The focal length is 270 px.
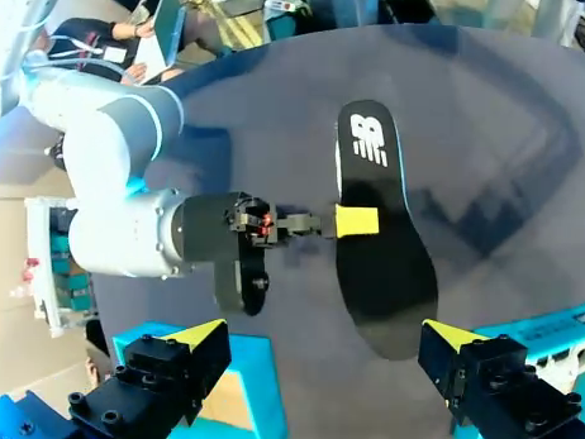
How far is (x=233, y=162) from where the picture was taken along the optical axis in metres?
0.54

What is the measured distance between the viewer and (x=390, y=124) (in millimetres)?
236

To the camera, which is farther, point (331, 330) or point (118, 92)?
point (331, 330)

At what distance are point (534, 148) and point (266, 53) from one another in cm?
60.8

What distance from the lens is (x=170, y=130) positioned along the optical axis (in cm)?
31.1

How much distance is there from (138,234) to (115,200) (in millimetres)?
62

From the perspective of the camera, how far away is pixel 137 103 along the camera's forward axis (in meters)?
0.26

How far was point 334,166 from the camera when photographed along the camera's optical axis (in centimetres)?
47.5

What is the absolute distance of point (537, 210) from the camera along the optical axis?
1.162 ft

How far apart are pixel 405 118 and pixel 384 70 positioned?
0.368 ft

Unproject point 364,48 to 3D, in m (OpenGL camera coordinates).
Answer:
(0.135, 0.353, -0.455)

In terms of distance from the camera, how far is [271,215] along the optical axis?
0.23m

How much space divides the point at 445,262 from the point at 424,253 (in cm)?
26.0

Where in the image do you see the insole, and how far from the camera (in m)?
(386, 284), 0.222 m

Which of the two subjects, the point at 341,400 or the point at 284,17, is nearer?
the point at 341,400

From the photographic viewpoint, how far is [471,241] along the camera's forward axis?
1.313 feet

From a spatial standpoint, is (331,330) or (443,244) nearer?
(443,244)

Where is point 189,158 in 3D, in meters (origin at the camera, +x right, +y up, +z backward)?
(-0.239, 0.138, -0.572)
